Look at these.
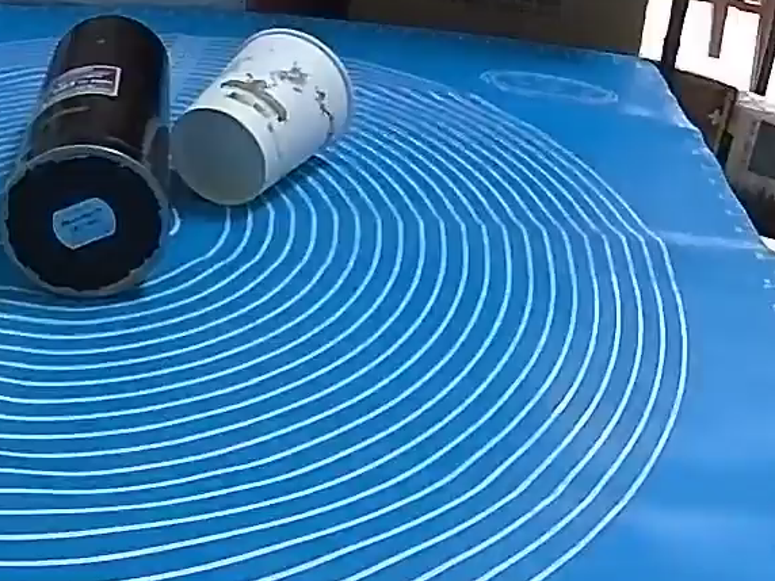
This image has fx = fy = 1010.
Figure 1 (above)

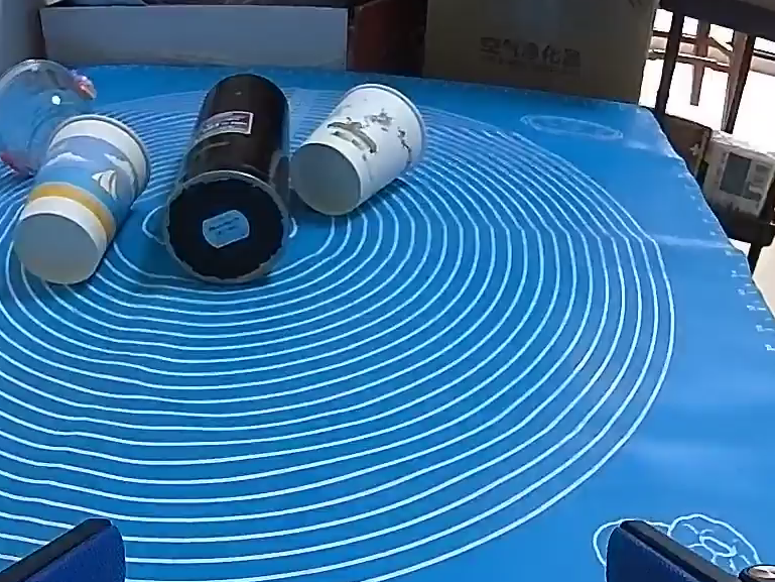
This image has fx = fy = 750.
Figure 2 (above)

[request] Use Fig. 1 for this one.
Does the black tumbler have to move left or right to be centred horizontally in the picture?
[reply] right
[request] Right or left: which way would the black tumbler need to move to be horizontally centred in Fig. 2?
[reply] right
